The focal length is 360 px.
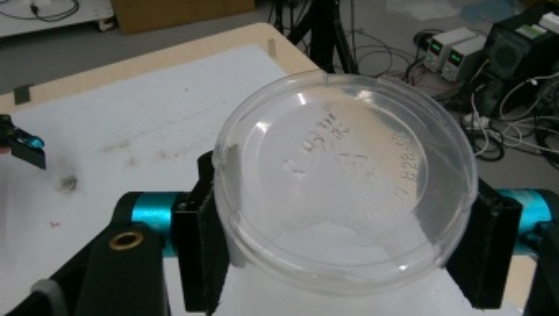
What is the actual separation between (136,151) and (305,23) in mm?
1144

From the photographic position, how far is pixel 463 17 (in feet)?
6.68

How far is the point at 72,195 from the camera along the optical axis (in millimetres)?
420

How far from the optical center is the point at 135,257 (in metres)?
0.06

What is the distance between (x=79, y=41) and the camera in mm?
1815

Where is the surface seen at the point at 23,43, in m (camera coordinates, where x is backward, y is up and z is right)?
(-1.807, 0.574, -1.274)

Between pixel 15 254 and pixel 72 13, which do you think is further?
pixel 72 13

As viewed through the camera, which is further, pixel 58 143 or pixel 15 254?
pixel 58 143

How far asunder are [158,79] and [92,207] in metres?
0.24

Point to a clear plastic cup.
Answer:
(346,197)

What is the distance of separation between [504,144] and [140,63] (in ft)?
4.33

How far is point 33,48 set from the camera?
70.07 inches

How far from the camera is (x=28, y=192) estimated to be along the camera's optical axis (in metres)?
0.42

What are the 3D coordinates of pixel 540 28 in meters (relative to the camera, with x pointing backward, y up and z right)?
(-1.215, 0.458, 0.923)

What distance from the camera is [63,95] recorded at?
56.2cm

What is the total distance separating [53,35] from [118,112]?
1730 millimetres

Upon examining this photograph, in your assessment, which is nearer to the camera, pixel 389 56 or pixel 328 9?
pixel 328 9

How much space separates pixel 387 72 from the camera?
1688 mm
